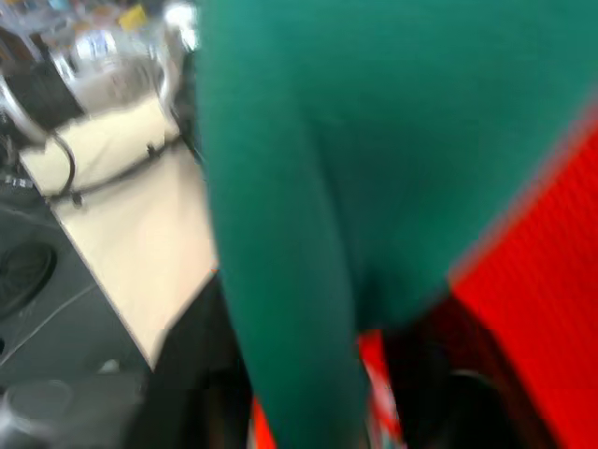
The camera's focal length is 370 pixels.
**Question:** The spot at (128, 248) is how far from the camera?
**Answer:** The spot at (128, 248) sits about 11.9 inches away.

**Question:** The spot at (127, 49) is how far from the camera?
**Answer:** The spot at (127, 49) sits about 11.4 inches away.

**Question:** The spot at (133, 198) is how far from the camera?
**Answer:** The spot at (133, 198) sits about 13.5 inches away.

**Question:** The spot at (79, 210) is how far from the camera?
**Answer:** The spot at (79, 210) sits about 13.8 inches away.

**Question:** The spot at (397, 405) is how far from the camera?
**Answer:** The spot at (397, 405) sits about 2.6 inches away.

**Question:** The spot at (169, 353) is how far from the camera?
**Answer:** The spot at (169, 353) sits about 2.4 inches away.

